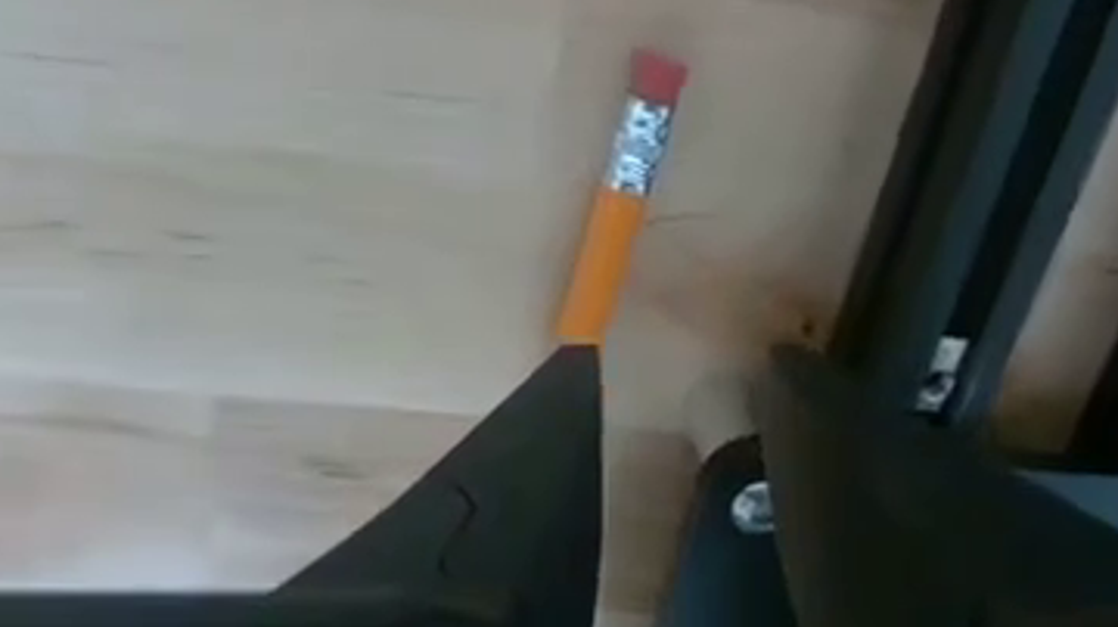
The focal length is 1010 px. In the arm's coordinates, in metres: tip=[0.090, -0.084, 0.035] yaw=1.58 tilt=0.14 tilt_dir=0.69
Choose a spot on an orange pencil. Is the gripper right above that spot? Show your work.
Orange pencil: at (653, 69)
Going straight down, the gripper lands at: (630, 174)
Offset right in the picture ≈ 0.003 m
Offset up in the picture ≈ 0.015 m
Picture right, in the arm's axes = (cos(yaw), sin(yaw)) = (cos(1.58), sin(1.58)) = (-0.009, 1.000)
Picture up, in the arm's axes = (-sin(yaw), cos(yaw)) = (-1.000, -0.009)
Move = offset right × picture right + offset up × picture up = 0.003 × (-0.009, 1.000) + 0.015 × (-1.000, -0.009) = (-0.015, 0.003) m
Goal = tip + move = (0.090, -0.084) + (-0.015, 0.003) = (0.075, -0.081) m
Length of the move = √((-0.015)² + 0.003²) = 0.015 m
Lined up (within 0.02 m)? 0.015 < 0.02, so yes
